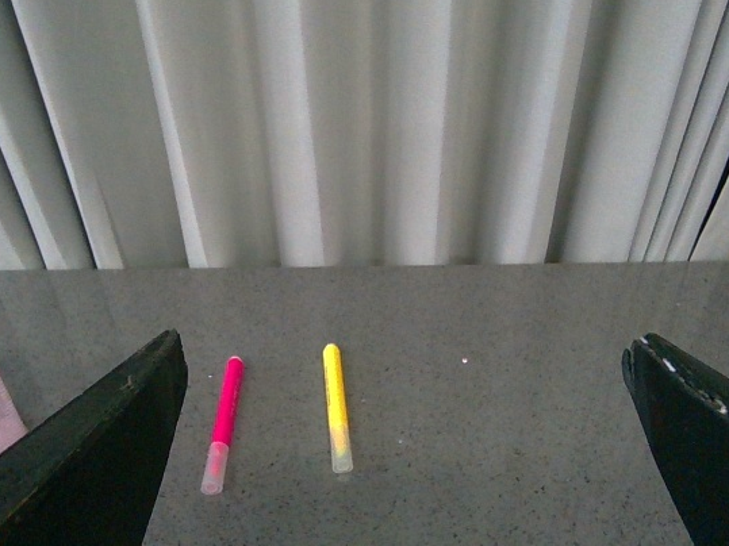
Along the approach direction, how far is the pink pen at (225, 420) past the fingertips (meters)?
Still 0.224 m.
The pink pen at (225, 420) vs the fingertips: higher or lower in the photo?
The pink pen at (225, 420) is lower in the photo.
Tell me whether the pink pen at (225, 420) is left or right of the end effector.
I'd say left.
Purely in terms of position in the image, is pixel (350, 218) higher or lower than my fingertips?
In the image, pixel (350, 218) appears higher than the fingertips.
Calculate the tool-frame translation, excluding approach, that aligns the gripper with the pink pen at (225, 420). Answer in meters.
Shift 0.114 m left and 0.286 m down.
